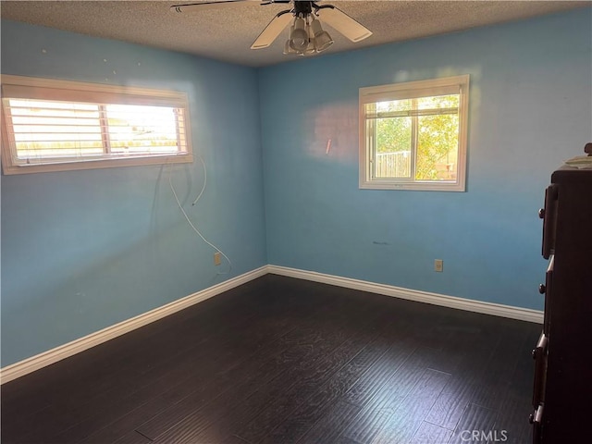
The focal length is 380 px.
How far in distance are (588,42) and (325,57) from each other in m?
2.12

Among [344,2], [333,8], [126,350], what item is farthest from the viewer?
[126,350]

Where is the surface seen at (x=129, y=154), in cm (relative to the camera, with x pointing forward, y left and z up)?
(318, 139, 56)

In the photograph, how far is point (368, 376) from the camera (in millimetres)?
2484

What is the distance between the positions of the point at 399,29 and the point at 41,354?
358 cm

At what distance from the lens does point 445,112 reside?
3.28 meters

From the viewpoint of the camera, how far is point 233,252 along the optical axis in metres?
4.20

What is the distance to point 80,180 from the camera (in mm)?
2883

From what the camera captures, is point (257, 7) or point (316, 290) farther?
point (316, 290)

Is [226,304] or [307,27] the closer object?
[307,27]

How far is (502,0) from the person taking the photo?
2.43 m

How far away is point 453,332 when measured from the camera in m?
3.02

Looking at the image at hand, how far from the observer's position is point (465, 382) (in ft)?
7.79

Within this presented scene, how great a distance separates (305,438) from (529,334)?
2.00 metres

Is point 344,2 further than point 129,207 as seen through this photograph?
No

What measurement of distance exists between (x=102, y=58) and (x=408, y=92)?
2.53 meters

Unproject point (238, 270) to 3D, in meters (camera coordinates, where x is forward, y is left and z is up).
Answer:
(4.28, 0.65, -0.54)

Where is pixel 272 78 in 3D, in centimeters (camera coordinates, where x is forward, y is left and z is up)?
(421, 26, 158)

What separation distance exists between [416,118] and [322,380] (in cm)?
236

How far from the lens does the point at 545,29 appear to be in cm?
278

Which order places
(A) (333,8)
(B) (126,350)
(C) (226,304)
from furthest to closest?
(C) (226,304) → (B) (126,350) → (A) (333,8)

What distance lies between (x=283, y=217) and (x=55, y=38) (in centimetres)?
266

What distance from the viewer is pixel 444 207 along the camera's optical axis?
3.39m
